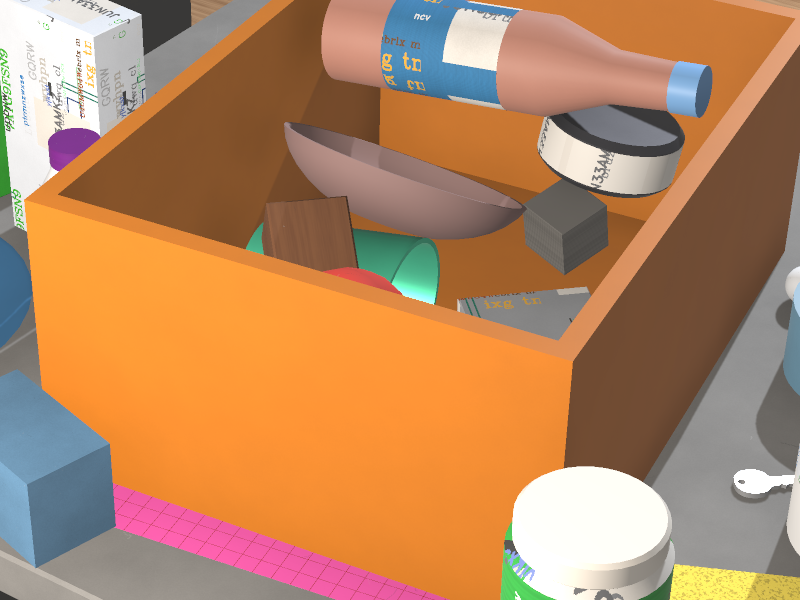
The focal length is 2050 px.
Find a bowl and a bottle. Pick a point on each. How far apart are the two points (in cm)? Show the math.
Bowl: at (396, 191), depth ≈ 113.2 cm
Bottle: at (500, 59), depth ≈ 118.5 cm
Difference across the image ≈ 9.9 cm
Depth difference = 118.5 - 113.2 = 5.3 cm
Distance = √(difference across the image² + depth difference²) = √(9.9² + 5.3²) = 11.2 cm
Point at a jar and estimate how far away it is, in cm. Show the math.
Location: (588, 539)
Edge pixels: (506, 533), (670, 533)
Apparent size = 670 - 506 = 164 px
True size ≈ 7.4 cm
Depth = focal length × true size / apparent size = 2050 × 7.4 / 164 = 92.5 cm
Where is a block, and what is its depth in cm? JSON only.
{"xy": [49, 474], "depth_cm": 104.0}
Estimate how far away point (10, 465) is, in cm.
104.4
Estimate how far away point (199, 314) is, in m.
1.027
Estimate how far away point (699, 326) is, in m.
1.159
